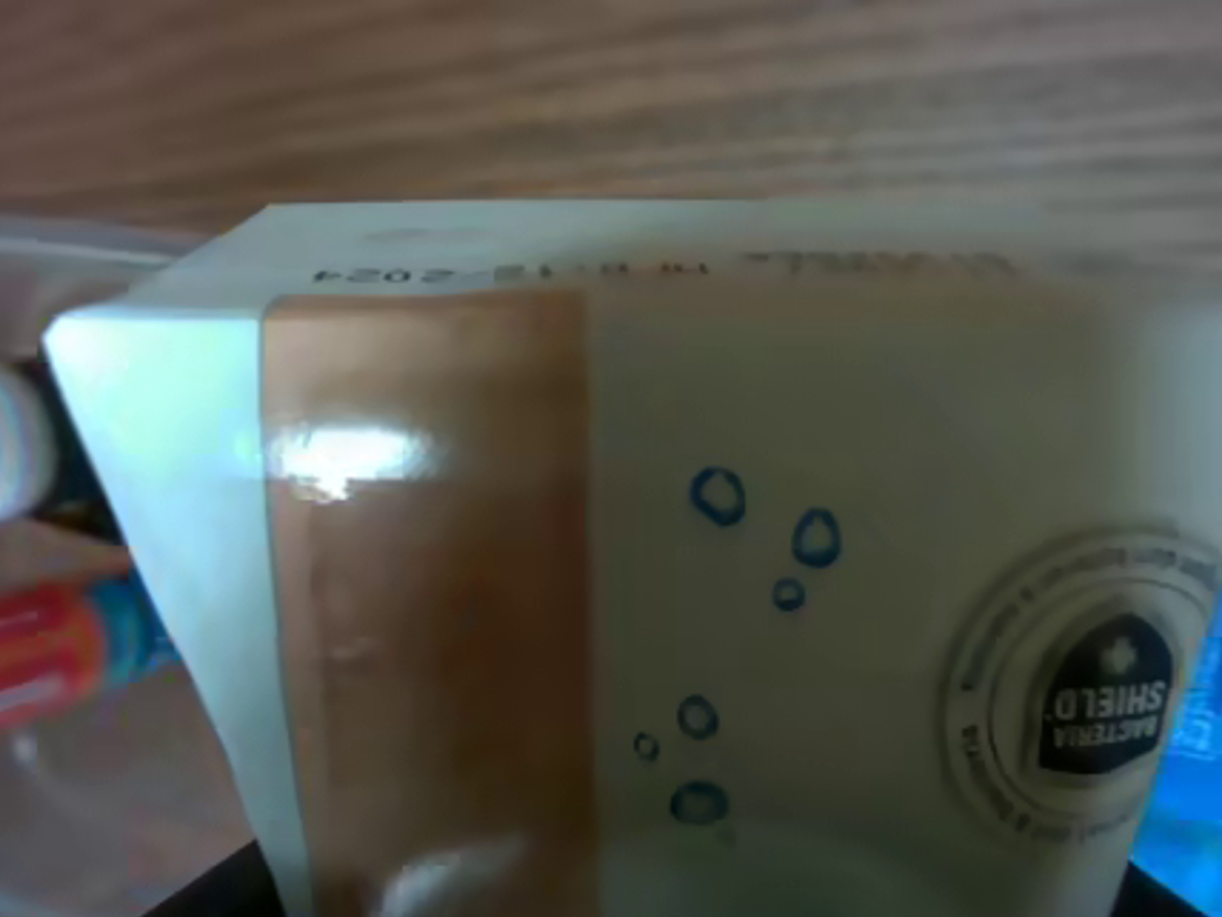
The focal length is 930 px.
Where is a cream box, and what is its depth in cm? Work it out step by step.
Position in the image: (706, 569)
Edges: (161, 612), (1212, 612)
Size in the image = 1212 - 161 = 1051 px
True size ≈ 7.6 cm
Depth = focal length * true size / size in the image = 930 * 7.6 / 1051 = 6.7 cm
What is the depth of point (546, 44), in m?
0.236
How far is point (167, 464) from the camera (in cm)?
6.4
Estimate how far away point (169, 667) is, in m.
0.282
